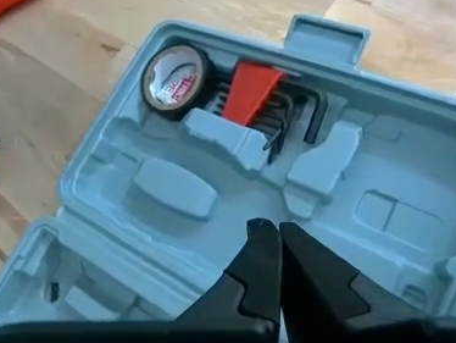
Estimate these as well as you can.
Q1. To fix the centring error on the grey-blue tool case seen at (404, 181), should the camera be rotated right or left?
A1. right

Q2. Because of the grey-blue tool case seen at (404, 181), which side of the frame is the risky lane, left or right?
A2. right

